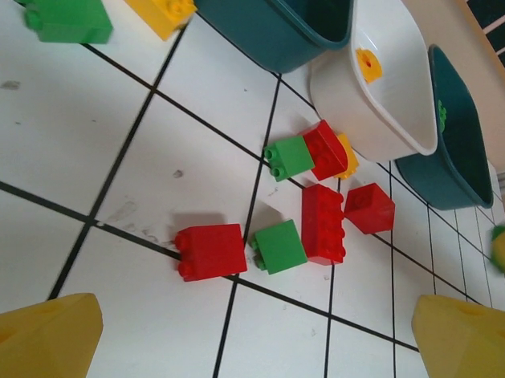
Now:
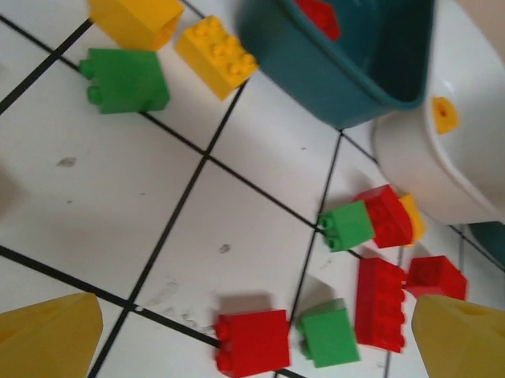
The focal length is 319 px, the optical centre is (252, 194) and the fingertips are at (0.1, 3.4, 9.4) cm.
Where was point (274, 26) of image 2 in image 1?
out of view
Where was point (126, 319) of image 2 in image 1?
[88, 232]
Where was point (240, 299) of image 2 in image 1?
[196, 218]
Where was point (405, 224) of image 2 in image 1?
[340, 155]
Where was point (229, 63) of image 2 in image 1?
[168, 1]
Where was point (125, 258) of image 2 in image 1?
[82, 178]
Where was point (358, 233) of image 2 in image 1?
[299, 163]
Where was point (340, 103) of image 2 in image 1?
[276, 44]
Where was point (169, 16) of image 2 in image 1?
out of view
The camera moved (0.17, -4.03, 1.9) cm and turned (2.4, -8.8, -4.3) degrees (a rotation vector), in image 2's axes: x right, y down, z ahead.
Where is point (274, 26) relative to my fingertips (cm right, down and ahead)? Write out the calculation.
Match in image 1: out of view, so can't triangulate
Depth ≈ 21.1 cm
Right of the camera ≈ 1.5 cm
Down from the camera ≈ -11.3 cm
From the fingertips = (right, down, depth) - fingertips = (1.5, -11.3, 21.1) - (0.1, 3.4, 9.4) = (1.4, -14.7, 11.7) cm
Would the fingertips close on that exact spot? no
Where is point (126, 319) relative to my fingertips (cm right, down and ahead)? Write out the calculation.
Match in image 1: (88, 232)
Lens distortion: small
Corrected for the turn = (88, 232) rotated by (-2.4, 8.8, 4.3) degrees = (143, 233)
Parallax in y = 233 - 319 = -86 px
Pixels from centre = 233 - 194 = 39 px
Depth = (focal length · move down - pixels from centre · move ahead) / parallax = (319 · (-4.03) - 39 · 1.9) / (-86) = (-1285.57 - 74.1) / (-86) = -1359.67 / (-86) = 15.8 cm
Right of the camera = (x - centre x) · depth / focal length = (126 - 252) · 15.8 / 319 = -6.2 cm
Down from the camera = (y - centre y) · depth / focal length = (319 - 194) · 15.8 / 319 = 6.2 cm
From the fingertips = (right, down, depth) - fingertips = (-6.2, 6.2, 15.8) - (0.1, 3.4, 9.4) = (-6.3, 2.8, 6.4) cm
Would the fingertips close on that exact spot? no
